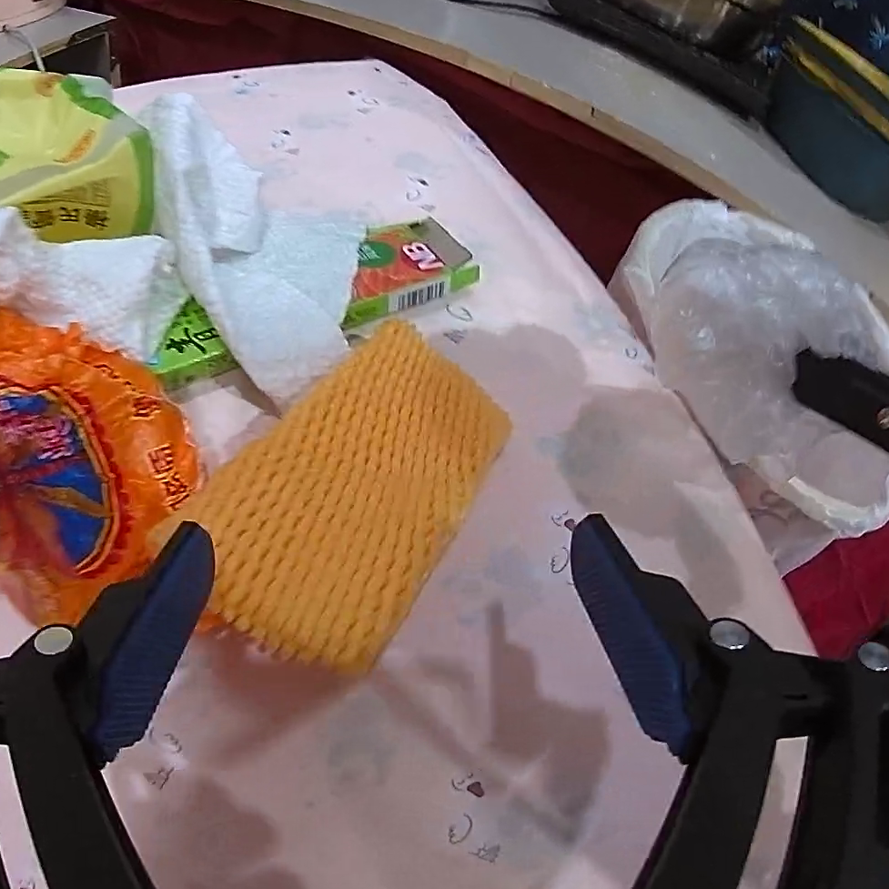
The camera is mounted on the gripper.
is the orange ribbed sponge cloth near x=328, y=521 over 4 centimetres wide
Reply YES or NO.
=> YES
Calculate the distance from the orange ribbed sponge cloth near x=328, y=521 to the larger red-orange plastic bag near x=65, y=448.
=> 8.5 centimetres
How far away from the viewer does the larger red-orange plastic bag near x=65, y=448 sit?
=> 15.1 centimetres
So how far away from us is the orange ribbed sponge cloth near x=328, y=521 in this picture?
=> 15.8 centimetres
